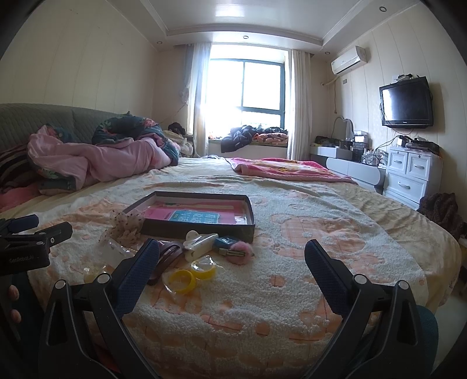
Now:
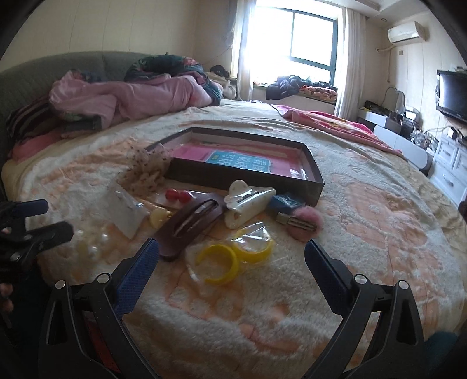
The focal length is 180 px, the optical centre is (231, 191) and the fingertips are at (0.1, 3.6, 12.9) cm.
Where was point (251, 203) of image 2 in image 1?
[200, 244]
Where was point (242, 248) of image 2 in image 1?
[197, 270]
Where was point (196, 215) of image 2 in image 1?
[165, 255]
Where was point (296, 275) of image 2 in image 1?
[234, 283]
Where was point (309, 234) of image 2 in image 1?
[242, 258]
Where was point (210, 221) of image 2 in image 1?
[175, 257]
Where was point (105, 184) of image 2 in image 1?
[94, 238]
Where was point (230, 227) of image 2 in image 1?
[188, 261]
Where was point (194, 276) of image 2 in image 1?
[169, 290]
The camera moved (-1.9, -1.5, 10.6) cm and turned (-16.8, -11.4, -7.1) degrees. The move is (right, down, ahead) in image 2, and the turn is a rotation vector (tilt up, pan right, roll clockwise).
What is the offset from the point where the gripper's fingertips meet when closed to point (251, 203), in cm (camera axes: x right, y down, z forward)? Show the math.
Same point in image 1: (200, 244)
Lens distortion: too large to triangulate
Estimated depth ~ 19.3 cm
Right of the camera = (x - centre x) * depth / focal length = (251 - 231) * 19.3 / 180 = 2.1 cm
Down from the camera = (y - centre y) * depth / focal length = (203 - 191) * 19.3 / 180 = 1.3 cm
Offset = (right, down, depth) - fingertips = (2.1, 1.3, 19.3) - (0.1, 3.6, 12.9) = (2.0, -2.3, 6.4) cm
If I closed now, would that point be between the fingertips? no
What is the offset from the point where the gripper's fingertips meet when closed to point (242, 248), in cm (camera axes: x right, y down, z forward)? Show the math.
Same point in image 1: (197, 270)
Lens distortion: too large to triangulate
Estimated depth ~ 14.9 cm
Right of the camera ~ 1.0 cm
Down from the camera ~ 4.9 cm
Offset = (right, down, depth) - fingertips = (1.0, 4.9, 14.9) - (0.1, 3.6, 12.9) = (0.9, 1.3, 2.0) cm
If I closed now, would that point be between the fingertips? no
